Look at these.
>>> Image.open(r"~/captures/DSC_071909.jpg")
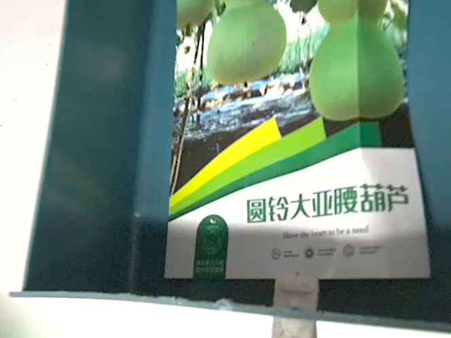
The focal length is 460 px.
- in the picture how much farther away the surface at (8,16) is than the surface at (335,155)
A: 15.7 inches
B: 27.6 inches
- A
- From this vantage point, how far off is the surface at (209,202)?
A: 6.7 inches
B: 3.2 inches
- A
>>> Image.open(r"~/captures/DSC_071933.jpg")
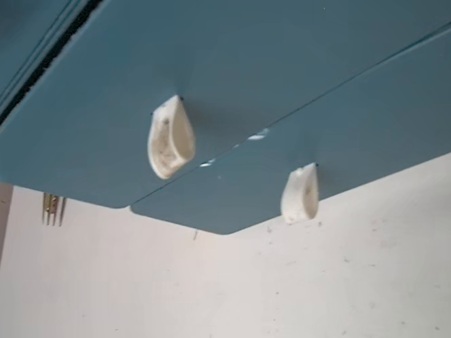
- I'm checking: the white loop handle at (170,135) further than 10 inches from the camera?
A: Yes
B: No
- B
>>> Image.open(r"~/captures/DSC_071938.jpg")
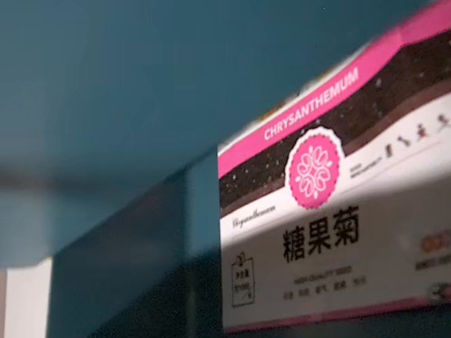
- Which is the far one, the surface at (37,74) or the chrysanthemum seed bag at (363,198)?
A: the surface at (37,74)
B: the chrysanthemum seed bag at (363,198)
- B
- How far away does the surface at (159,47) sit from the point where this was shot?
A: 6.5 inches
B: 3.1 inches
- B
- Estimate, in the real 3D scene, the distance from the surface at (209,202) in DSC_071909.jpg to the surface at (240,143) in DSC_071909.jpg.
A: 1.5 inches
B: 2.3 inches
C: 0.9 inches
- C
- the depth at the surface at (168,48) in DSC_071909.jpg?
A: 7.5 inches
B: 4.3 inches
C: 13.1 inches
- A
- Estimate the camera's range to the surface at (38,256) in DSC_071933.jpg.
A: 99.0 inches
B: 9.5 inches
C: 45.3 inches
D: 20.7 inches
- D
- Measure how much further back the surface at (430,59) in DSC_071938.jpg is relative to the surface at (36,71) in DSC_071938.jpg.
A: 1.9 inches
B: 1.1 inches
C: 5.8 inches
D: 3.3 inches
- B
